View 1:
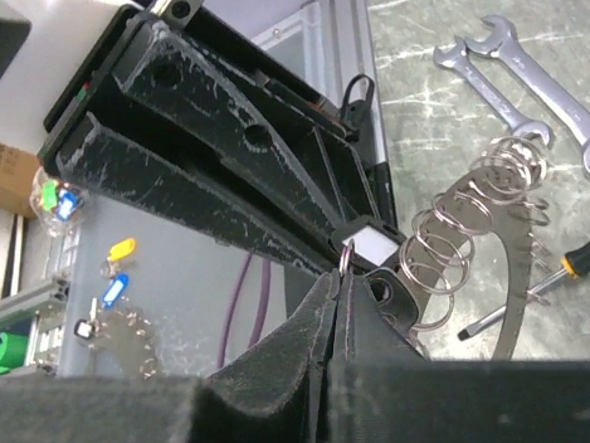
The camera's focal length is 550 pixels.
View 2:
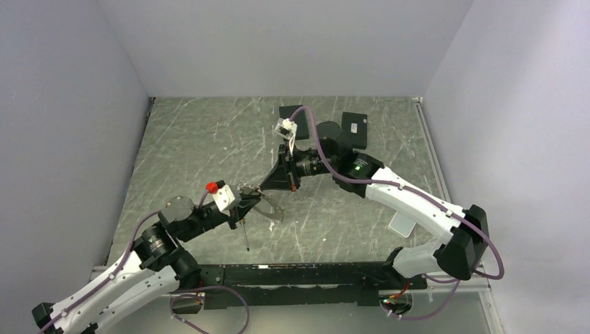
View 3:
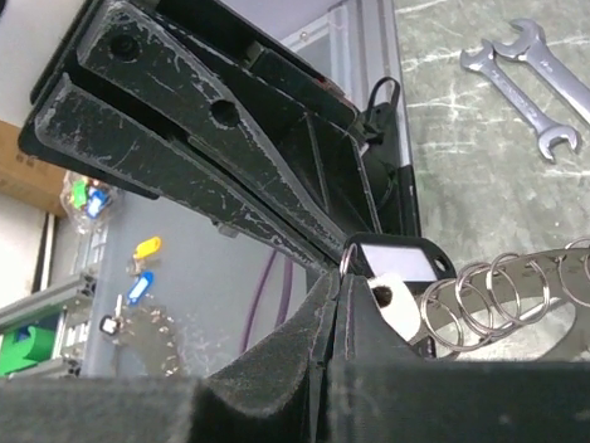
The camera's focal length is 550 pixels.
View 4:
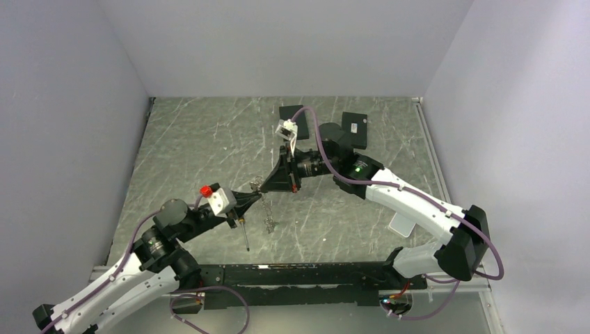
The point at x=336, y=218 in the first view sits 186 mm from the camera.
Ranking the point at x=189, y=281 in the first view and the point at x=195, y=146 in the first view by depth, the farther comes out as the point at x=189, y=281 in the first view.
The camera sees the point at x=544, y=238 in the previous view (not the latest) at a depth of 410 mm.
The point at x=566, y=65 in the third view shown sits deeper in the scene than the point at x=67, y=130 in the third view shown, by 281 mm.
